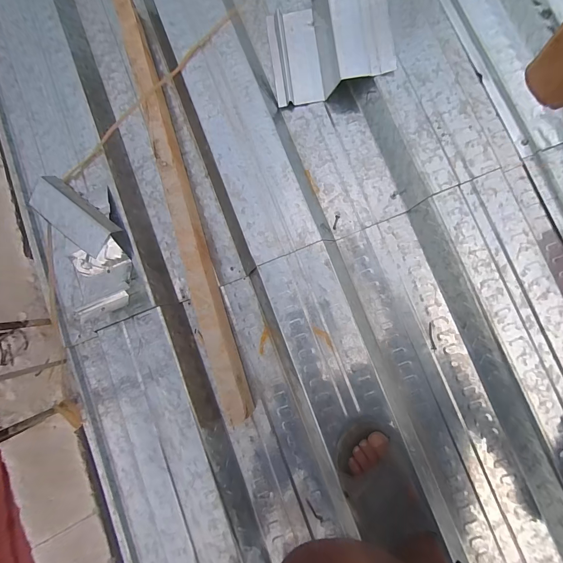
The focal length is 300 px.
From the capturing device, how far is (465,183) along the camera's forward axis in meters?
0.520

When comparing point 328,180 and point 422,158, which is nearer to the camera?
point 422,158

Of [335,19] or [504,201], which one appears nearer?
[504,201]

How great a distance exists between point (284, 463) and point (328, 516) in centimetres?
11.5

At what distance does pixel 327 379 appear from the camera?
515 mm

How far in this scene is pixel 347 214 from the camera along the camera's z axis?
22.96 inches

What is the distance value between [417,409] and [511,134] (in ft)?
1.784

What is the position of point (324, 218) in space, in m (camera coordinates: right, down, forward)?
(0.083, -0.122, 0.584)

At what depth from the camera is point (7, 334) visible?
651mm

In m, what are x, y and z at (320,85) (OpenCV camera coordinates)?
(0.080, -0.398, 0.609)

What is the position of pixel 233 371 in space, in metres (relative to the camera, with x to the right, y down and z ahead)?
(-0.084, 0.157, 0.525)

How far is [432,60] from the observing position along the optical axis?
21.50 inches

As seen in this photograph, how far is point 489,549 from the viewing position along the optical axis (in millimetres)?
519

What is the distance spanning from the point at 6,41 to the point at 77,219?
499 millimetres

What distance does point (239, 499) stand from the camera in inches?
21.59

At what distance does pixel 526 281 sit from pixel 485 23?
51.8 cm

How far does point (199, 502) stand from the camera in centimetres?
52.0

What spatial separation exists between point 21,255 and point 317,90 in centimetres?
73.2

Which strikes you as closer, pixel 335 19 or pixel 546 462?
pixel 546 462

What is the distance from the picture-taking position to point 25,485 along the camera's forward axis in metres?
0.667

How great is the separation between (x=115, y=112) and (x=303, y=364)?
65.4 cm
